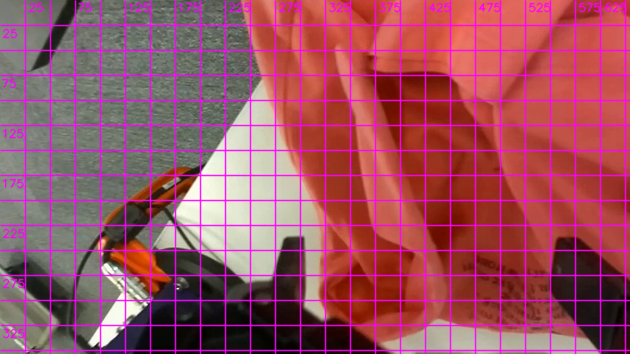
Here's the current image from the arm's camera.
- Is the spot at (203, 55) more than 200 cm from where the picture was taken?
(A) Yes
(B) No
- (B) No
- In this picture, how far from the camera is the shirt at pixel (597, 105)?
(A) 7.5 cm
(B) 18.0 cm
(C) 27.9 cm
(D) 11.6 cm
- (B) 18.0 cm
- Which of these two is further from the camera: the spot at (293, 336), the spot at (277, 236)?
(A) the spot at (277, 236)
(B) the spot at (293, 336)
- (A) the spot at (277, 236)
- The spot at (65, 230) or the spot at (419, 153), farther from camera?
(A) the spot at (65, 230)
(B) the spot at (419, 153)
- (A) the spot at (65, 230)
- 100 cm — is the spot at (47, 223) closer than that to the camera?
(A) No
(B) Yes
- (A) No
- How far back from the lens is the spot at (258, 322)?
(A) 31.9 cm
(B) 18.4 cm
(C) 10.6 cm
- (C) 10.6 cm
